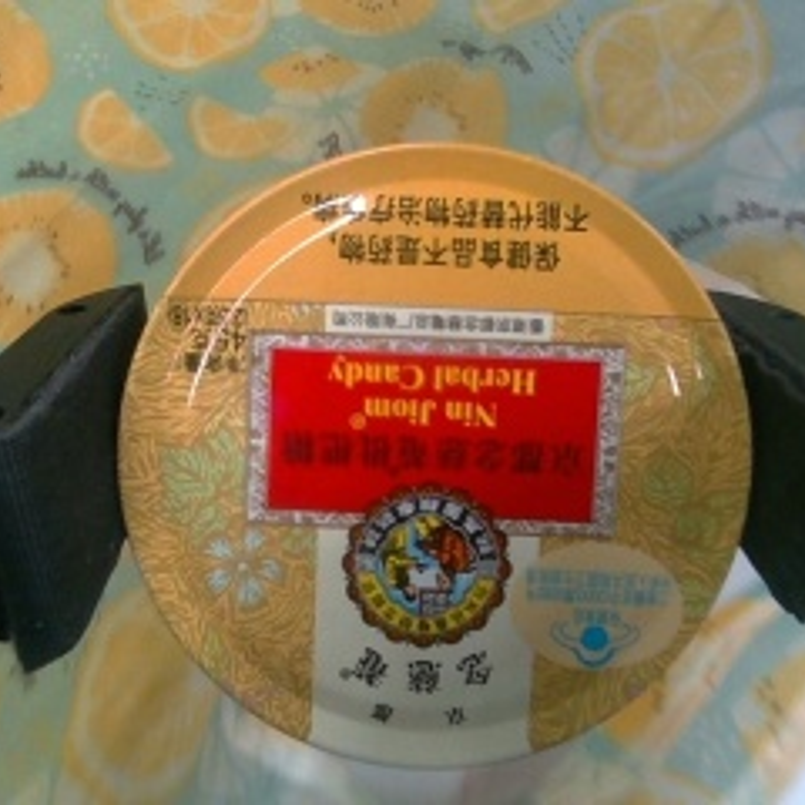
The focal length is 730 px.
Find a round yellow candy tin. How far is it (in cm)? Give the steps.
Pixel: (434, 461)
Edge pixels: (122, 456), (746, 456)
Size in pixels = 746 - 122 = 624 px
Actual size ≈ 7.0 cm
Distance = focal length · actual size / size in pixels = 730 · 7.0 / 624 = 8.2 cm
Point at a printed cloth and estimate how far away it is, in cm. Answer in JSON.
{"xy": [736, 109], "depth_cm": 20.0}
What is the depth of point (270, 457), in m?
0.081
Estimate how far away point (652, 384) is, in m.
0.080
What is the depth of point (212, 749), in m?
0.159
